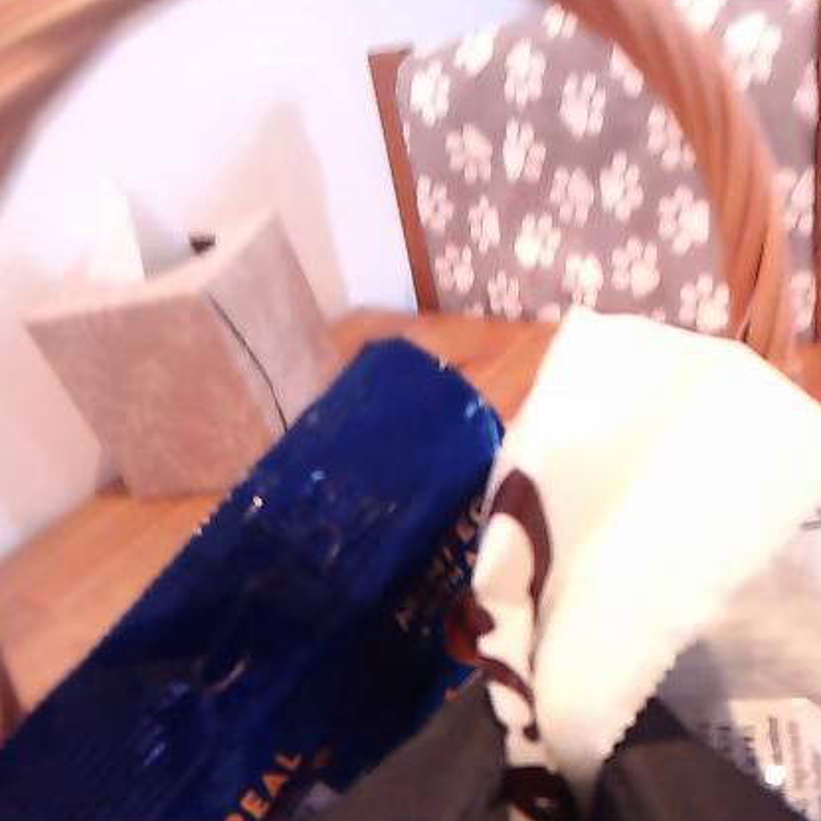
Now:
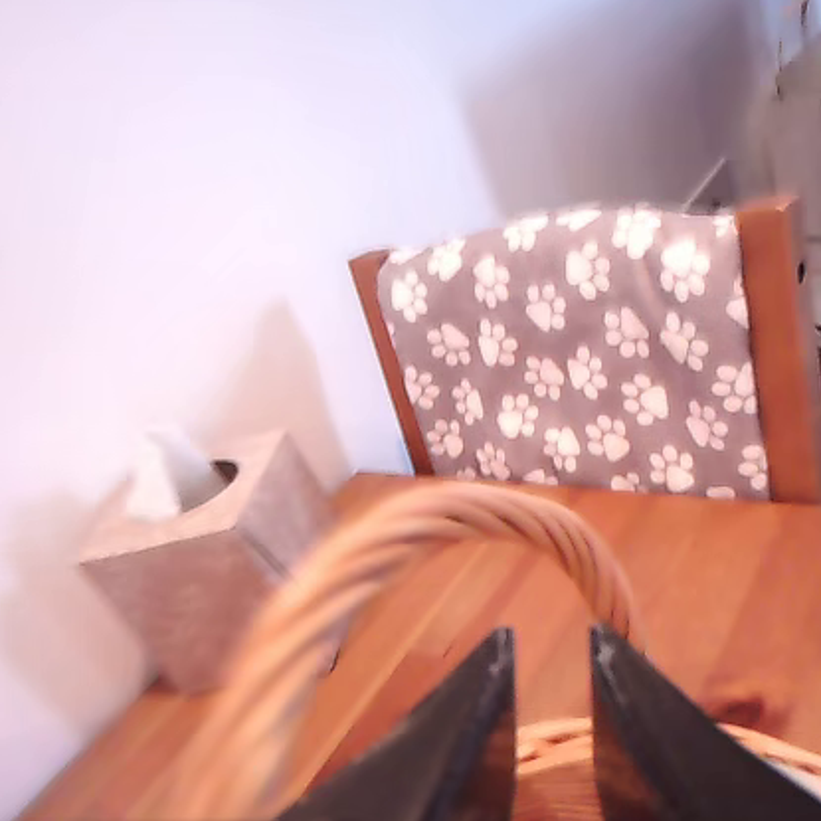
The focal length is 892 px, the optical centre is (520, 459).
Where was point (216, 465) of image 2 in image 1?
[194, 244]
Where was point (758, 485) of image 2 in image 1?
[802, 323]
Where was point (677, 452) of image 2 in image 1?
[713, 283]
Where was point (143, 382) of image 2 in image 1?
[124, 150]
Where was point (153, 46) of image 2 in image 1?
out of view
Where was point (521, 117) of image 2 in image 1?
out of view
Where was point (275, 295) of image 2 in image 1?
[284, 88]
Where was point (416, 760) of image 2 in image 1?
on the gripper
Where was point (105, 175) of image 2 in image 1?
out of view
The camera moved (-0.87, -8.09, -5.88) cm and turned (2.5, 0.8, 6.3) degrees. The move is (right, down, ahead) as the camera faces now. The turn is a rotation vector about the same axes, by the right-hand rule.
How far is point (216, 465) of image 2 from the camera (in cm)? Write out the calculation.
In image 1: (194, 244)
Lens distortion: small
With the camera's turn undone = (194, 244) rotated by (-2.5, -0.8, -6.3) degrees = (163, 321)
Shift in y = 321 − 465 = -144 px
Pixels from centre = 321 − 459 = -138 px
Depth = (focal length × move down − pixels from centre × move ahead) ÷ shift = (892 × (-8.09) − (-138) × (-5.88)) ÷ (-144) = (-7216.28 − 811.44) ÷ (-144) = -8027.72 ÷ (-144) = 55.7 cm
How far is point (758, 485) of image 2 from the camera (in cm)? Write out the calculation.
In image 1: (802, 323)
Lens distortion: small
With the camera's turn undone = (802, 323) rotated by (-2.5, -0.8, -6.3) degrees = (772, 334)
Shift in y = 334 − 485 = -151 px
Pixels from centre = 334 − 459 = -125 px
Depth = (focal length × move down − pixels from centre × move ahead) ÷ shift = (892 × (-8.09) − (-125) × (-5.88)) ÷ (-151) = (-7216.28 − 735) ÷ (-151) = -7951.28 ÷ (-151) = 52.7 cm
